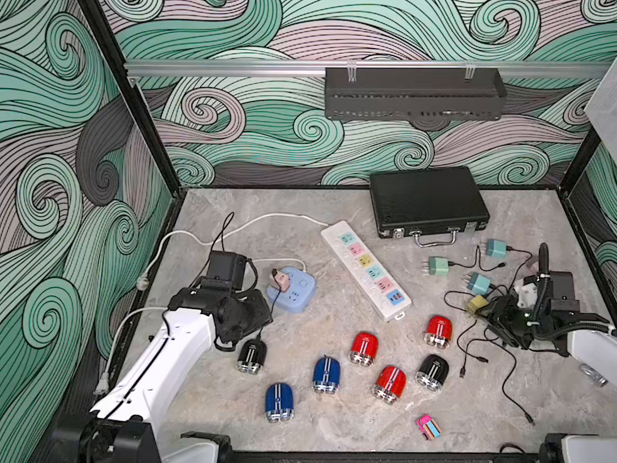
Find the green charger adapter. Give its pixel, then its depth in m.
(438, 266), 1.034 m
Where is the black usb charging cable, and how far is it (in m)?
(478, 263), 1.056 m
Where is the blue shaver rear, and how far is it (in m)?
(326, 369), 0.856 m
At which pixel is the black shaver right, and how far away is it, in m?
(432, 372), 0.847 m
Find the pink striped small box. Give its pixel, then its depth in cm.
(430, 428), 78.1 cm
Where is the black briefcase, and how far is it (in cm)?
(433, 215), 107.9 cm
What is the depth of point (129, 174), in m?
1.04
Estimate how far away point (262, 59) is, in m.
0.97
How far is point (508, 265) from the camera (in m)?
1.06
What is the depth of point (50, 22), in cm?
77.0
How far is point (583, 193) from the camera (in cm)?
119.9
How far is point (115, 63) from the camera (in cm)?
94.3
